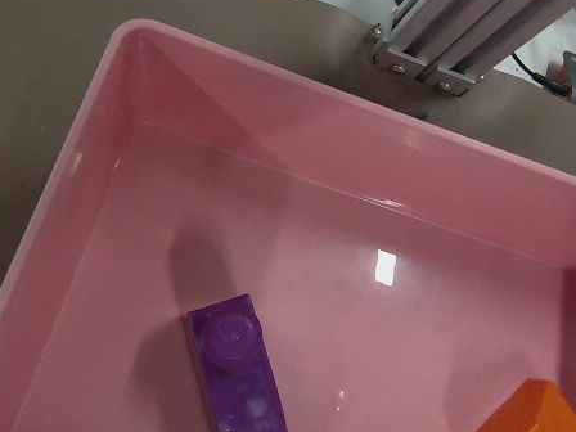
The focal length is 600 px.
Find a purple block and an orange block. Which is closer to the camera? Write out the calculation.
Purple block: at (224, 332), depth ≈ 26.3 cm
Orange block: at (536, 409), depth ≈ 30.7 cm
Depths: 26.3 < 30.7
Closer: purple block
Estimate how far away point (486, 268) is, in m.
0.360
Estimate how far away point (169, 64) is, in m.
0.275
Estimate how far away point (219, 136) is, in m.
0.333
